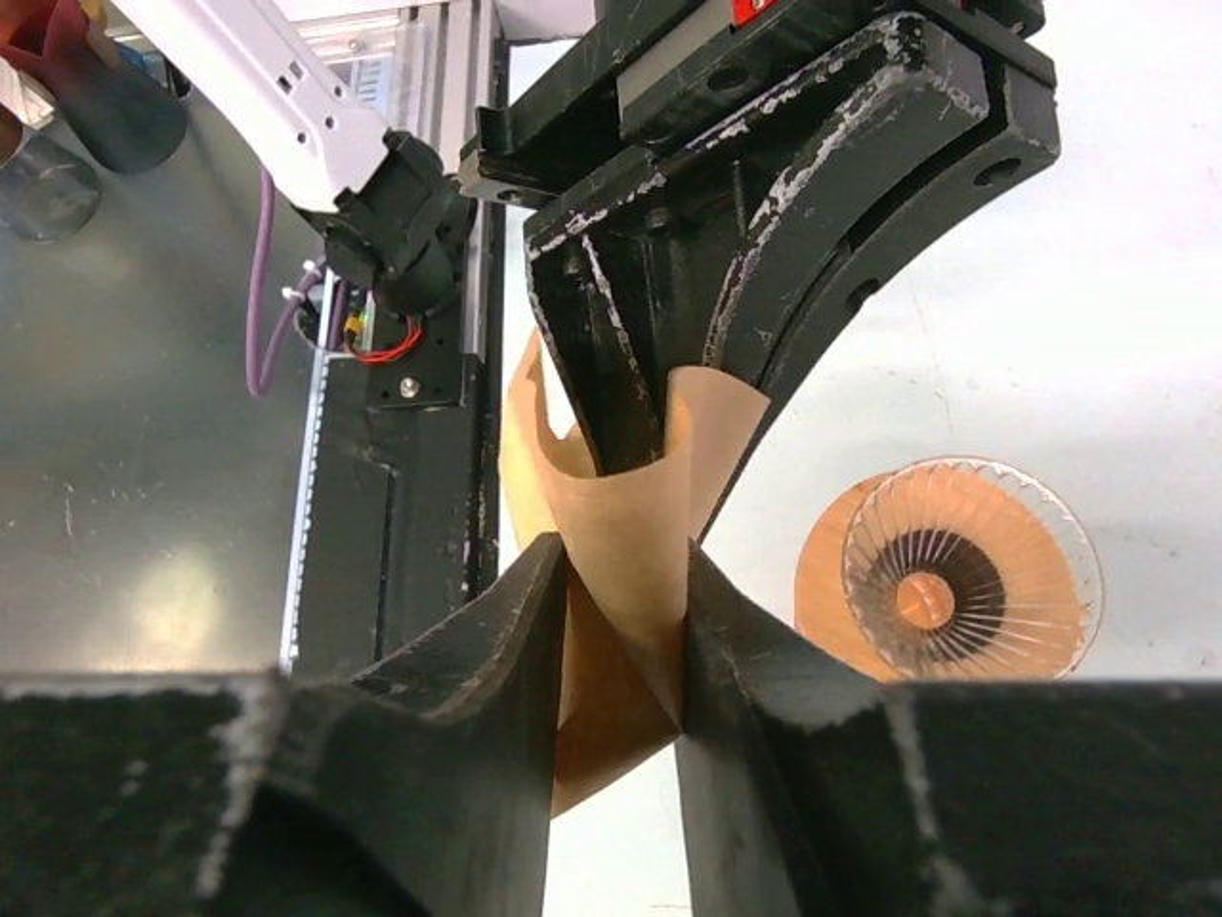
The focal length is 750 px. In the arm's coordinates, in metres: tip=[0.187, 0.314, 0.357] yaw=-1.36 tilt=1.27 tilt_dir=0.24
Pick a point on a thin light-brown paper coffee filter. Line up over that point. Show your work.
Thin light-brown paper coffee filter: at (625, 526)
Going straight down, the gripper lands at: (675, 693)
Offset right in the image ~ 0.005 m, after correcting for the viewing angle (in raw pixels, the point is left of the landing spot)
Offset up in the image ~ -0.006 m, after correcting for the viewing angle (in raw pixels, the point is above the landing spot)
Image right, in the arm's axes = (cos(yaw), sin(yaw)) = (cos(-1.36), sin(-1.36)) = (0.209, -0.978)
Image up, in the arm's axes = (-sin(yaw), cos(yaw)) = (0.978, 0.209)
Move = offset right * image right + offset up * image up = 0.005 * (0.209, -0.978) + (-0.006) * (0.978, 0.209) = (-0.005, -0.006) m
Goal = tip + move = (0.187, 0.314) + (-0.005, -0.006) = (0.182, 0.308) m
Distance to move = sqrt((-0.005)**2 + (-0.006)**2) = 0.008 m
Lined up to begin with (within 0.02 m)? 0.008 < 0.02, so yes
